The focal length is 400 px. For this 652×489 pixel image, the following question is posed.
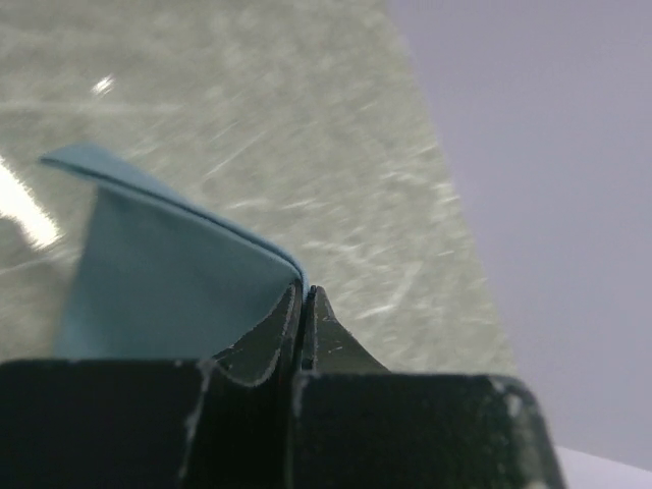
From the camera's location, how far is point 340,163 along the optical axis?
483mm

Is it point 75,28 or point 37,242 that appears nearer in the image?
point 37,242

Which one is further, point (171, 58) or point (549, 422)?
point (549, 422)

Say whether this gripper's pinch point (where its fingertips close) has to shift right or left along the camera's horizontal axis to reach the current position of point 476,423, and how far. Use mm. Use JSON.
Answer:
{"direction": "right", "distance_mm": 18}

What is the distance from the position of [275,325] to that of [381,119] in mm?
493

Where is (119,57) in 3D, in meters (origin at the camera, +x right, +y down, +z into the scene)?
(-0.160, -0.148, 0.308)

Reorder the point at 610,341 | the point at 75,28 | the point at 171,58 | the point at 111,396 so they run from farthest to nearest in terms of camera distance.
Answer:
the point at 610,341 > the point at 171,58 > the point at 75,28 > the point at 111,396

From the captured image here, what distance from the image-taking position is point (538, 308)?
0.735m

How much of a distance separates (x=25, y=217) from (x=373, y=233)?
1.213 ft

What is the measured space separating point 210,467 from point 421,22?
641 millimetres

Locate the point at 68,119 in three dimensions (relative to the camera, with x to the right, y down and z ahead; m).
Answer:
(-0.183, -0.091, 0.282)

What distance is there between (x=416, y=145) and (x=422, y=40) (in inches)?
5.86

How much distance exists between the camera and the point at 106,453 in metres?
0.030

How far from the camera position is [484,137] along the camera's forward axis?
0.607 m

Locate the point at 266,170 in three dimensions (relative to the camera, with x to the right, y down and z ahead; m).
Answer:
(-0.059, -0.077, 0.403)

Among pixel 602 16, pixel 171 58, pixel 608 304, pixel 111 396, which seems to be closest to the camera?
pixel 111 396

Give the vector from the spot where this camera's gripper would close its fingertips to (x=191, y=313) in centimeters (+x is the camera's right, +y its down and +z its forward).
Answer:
(-8.3, 2.6, 11.4)

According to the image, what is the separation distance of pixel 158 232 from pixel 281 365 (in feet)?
0.716

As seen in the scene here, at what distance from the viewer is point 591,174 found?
54.9cm

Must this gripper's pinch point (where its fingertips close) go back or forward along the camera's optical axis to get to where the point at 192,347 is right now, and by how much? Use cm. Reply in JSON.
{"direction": "forward", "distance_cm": 11.7}

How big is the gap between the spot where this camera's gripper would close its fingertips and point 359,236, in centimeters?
35.8

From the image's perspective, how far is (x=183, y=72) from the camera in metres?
0.345

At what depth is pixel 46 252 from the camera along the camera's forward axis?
269mm

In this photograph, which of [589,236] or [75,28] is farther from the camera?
[589,236]

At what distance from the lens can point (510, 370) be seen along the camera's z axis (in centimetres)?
83.2

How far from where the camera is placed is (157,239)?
10.58 inches

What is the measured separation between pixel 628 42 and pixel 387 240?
0.354 metres
